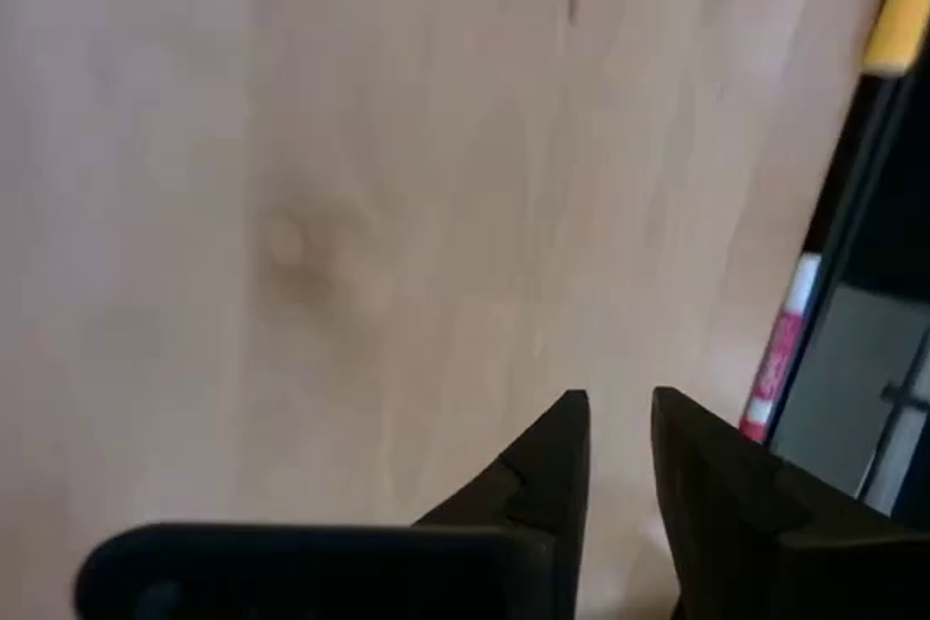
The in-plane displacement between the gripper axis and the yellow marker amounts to 149 millimeters to the right and 91 millimeters up.
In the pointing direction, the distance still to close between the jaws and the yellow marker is 185 millimeters.
